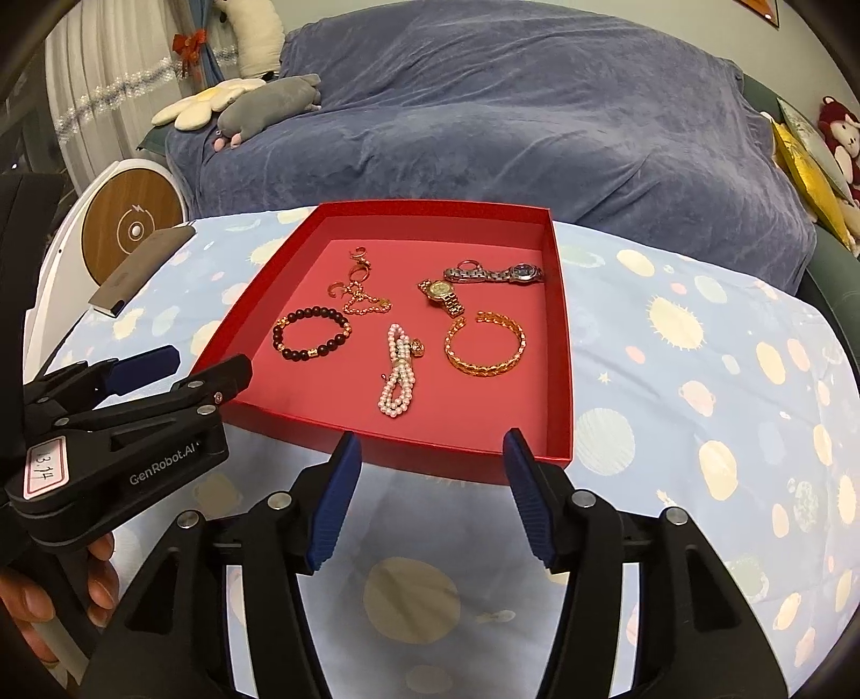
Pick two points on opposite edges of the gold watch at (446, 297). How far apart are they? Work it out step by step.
Physical size: about 4.1 cm
Edges: (428, 279), (462, 313)
Size in the image = sqrt((462 - 428)^2 + (313 - 279)^2) = 48 px
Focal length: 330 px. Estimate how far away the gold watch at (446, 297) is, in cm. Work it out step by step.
Depth = focal length * physical size / size in the image = 330 * 4.1 / 48 = 28.2 cm
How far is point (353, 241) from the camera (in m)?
0.35
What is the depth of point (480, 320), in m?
0.26
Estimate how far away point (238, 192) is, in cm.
87.4
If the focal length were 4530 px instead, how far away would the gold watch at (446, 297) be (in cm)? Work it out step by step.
Depth = focal length * physical size / size in the image = 4530 * 4.1 / 48 = 386.9 cm
